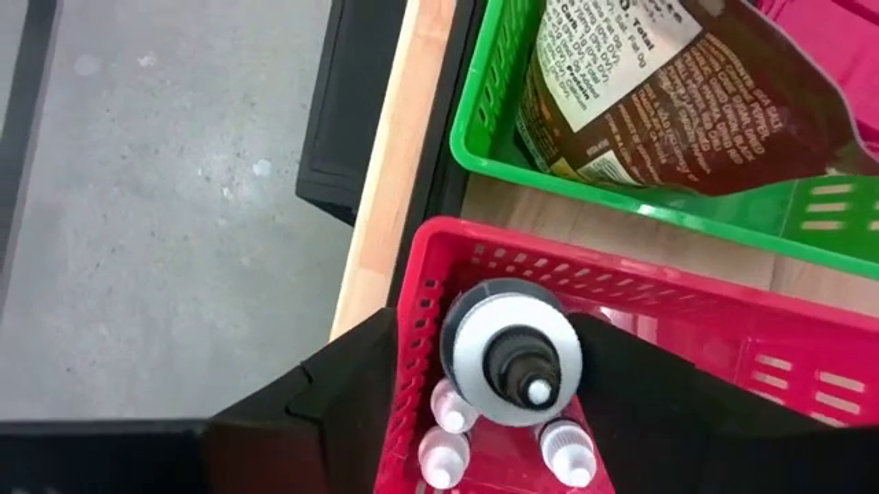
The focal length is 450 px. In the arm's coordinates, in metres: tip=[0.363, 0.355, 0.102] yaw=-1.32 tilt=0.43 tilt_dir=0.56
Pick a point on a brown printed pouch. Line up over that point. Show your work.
Brown printed pouch: pixel (659, 95)
Spot straight below the gripper: (484, 328)
Error right in the picture ≈ 0.042 m
Error up in the picture ≈ 0.056 m
Picture right, in the arm's axes = (cos(yaw), sin(yaw)) = (cos(-1.32), sin(-1.32)) = (0.248, -0.969)
Picture up, in the arm's axes = (-sin(yaw), cos(yaw)) = (0.969, 0.248)
Move = error right × picture right + error up × picture up = 0.042 × (0.248, -0.969) + 0.056 × (0.969, 0.248) = (0.065, -0.027) m
New position = tip + move = (0.363, 0.355) + (0.065, -0.027) = (0.428, 0.328) m
Distance to move = √(0.065² + (-0.027)²) = 0.070 m
Lined up already (within 0.02 m)? 0.070 ≥ 0.02, so no
